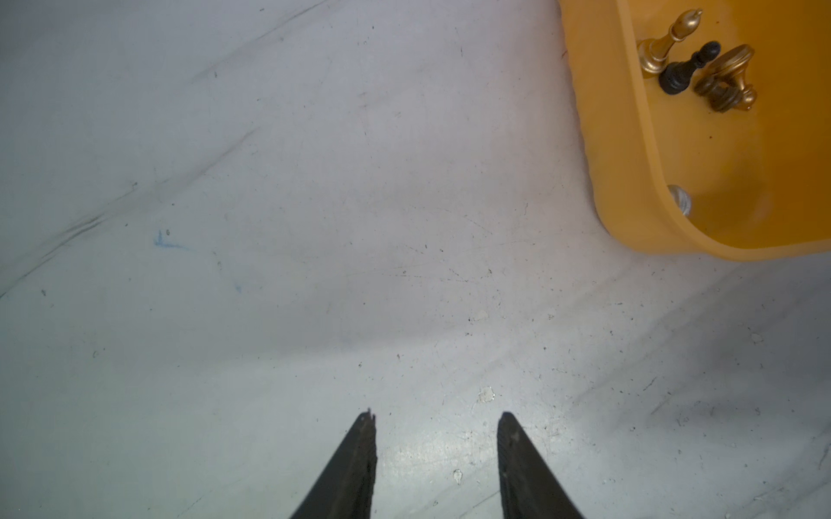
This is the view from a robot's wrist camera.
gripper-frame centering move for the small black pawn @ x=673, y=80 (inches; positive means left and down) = [-6.9, -4.0]
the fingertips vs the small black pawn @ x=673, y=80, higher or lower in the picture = lower
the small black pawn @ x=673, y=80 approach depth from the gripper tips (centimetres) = 17.5
